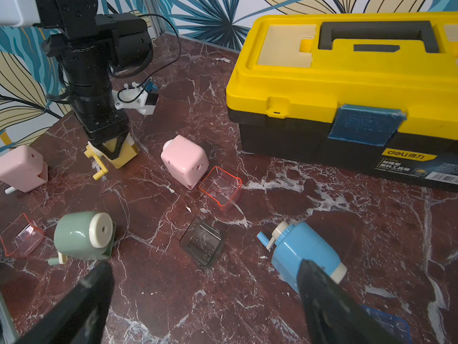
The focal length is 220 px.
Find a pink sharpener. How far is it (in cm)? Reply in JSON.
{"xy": [21, 168], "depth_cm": 43.7}
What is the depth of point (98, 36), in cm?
29.3
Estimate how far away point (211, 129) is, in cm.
48.7
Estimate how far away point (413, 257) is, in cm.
29.5
